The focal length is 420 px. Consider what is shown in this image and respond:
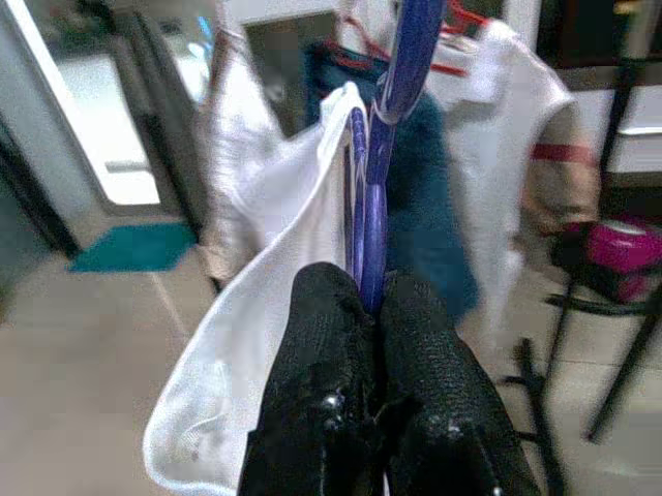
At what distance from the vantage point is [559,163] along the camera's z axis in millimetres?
443

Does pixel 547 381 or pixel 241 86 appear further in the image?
pixel 547 381

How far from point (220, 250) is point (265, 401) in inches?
24.69

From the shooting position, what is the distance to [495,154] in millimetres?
509

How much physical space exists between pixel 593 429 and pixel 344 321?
956 mm

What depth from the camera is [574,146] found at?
0.420 meters

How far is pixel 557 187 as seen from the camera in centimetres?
45.9

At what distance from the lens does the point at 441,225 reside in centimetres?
51.2

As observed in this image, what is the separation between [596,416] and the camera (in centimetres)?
78.8

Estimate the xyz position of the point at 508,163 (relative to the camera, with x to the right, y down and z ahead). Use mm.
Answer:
(215, -99, 502)

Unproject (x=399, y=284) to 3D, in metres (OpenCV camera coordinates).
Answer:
(0.014, 0.008, 0.082)

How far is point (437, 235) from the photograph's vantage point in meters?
0.519

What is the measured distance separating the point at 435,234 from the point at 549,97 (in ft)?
0.632

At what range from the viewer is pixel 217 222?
1.929 feet

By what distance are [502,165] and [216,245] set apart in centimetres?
44.3

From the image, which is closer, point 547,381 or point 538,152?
point 538,152

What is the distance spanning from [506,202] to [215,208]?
0.385 metres

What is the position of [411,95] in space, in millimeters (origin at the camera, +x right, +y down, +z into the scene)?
(14, -26, 71)

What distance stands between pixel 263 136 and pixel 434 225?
0.241 meters

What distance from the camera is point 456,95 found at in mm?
507

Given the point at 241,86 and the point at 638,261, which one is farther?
the point at 638,261
